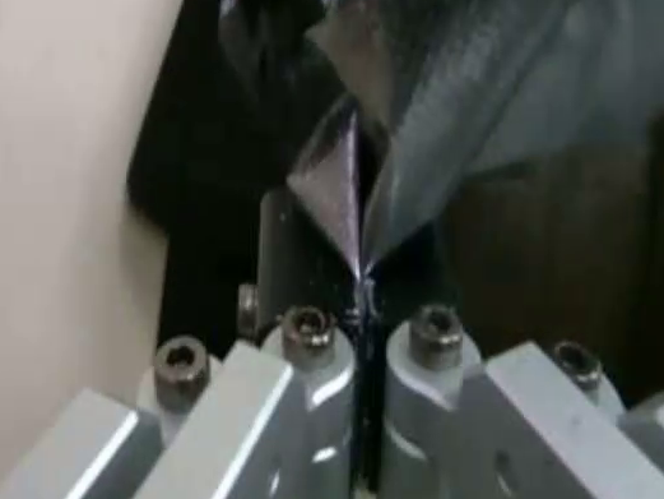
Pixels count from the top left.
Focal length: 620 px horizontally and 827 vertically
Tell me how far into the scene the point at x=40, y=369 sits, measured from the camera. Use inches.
Somewhere near 21.2 inches.
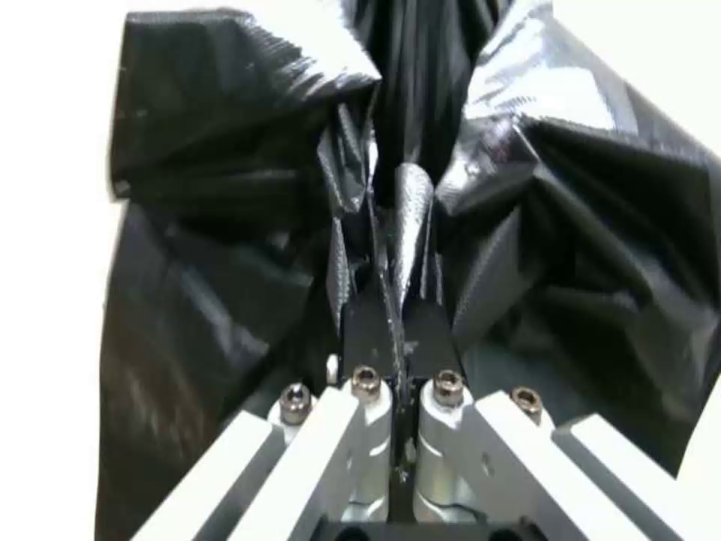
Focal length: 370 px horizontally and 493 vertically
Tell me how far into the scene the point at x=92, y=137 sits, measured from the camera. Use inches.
Somewhere near 9.2 inches.
